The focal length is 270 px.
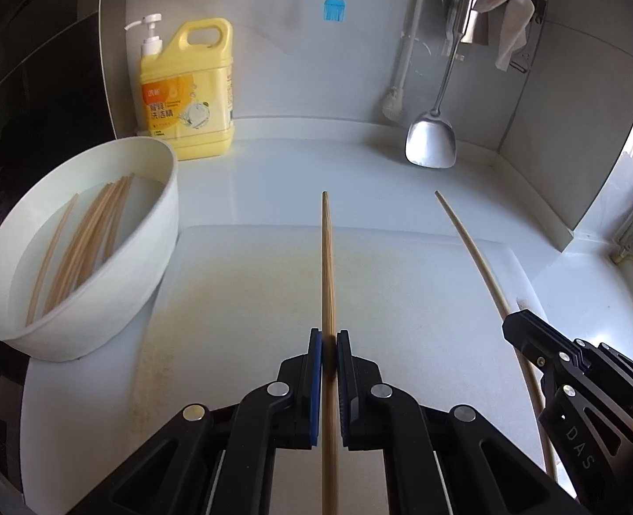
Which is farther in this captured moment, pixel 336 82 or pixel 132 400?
pixel 336 82

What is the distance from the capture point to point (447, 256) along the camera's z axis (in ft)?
0.858

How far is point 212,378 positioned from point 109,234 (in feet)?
0.640

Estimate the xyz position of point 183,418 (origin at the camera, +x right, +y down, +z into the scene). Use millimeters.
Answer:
(-39, 45, 60)

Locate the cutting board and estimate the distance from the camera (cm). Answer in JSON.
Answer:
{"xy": [249, 284], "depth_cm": 21.8}

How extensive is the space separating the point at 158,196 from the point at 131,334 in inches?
6.48

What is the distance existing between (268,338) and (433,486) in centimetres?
16.2

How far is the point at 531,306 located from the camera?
22.7 cm

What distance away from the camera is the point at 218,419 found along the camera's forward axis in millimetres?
68

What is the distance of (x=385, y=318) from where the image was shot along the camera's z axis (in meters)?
0.206

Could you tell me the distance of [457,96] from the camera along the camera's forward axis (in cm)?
39.3

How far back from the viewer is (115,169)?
285 millimetres

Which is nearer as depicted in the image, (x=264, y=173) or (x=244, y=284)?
(x=244, y=284)

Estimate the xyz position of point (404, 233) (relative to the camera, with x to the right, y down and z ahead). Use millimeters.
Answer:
(94, -26, 278)

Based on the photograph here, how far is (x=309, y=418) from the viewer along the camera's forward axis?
0.068 meters

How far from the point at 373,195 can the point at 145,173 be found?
0.995ft

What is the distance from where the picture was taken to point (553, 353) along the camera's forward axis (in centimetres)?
8.8

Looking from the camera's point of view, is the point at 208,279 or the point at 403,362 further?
the point at 208,279

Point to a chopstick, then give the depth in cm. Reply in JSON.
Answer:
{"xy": [327, 256], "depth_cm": 16.6}
